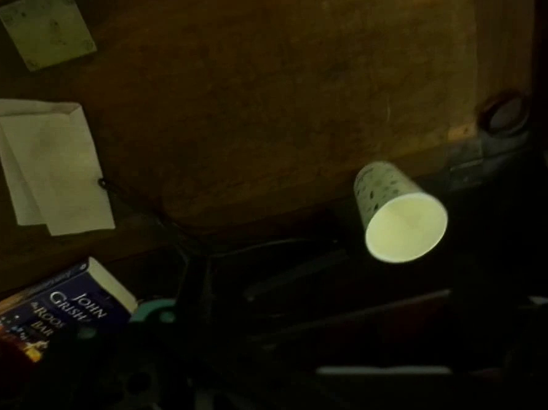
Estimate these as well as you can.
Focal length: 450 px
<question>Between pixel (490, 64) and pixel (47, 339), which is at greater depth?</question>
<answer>pixel (47, 339)</answer>
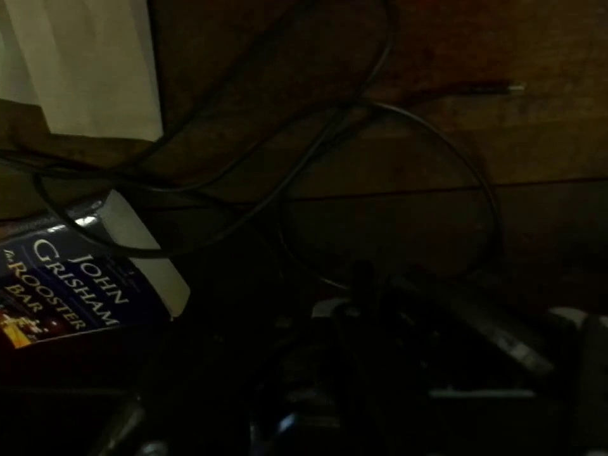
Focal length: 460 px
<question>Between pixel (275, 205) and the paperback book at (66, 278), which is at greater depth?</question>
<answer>the paperback book at (66, 278)</answer>
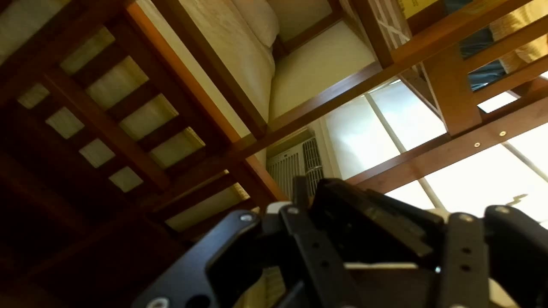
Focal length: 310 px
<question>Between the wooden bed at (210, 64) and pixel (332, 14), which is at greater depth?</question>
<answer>pixel (332, 14)</answer>
